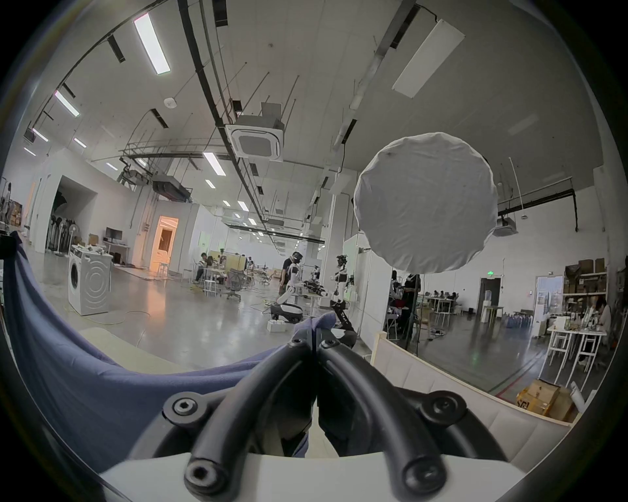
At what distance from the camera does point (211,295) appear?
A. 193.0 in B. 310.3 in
A
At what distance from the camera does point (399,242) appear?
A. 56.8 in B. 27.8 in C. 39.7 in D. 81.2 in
C
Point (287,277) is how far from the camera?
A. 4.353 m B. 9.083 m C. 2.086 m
A
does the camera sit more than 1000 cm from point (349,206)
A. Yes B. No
B
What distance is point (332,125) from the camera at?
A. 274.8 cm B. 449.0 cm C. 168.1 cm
B
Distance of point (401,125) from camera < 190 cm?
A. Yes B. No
B
